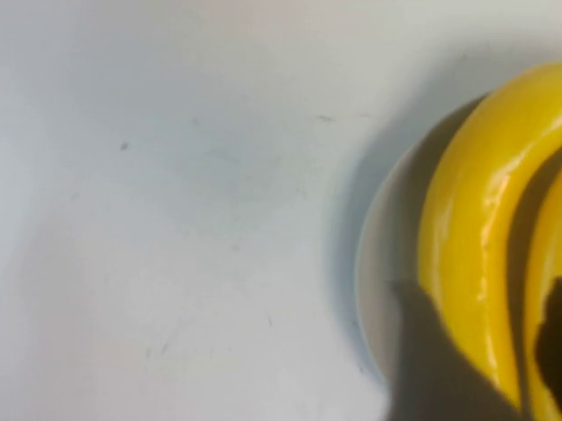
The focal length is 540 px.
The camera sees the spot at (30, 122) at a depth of 0.353 m.
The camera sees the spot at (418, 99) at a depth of 0.283 m.
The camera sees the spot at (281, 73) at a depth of 0.302 m.
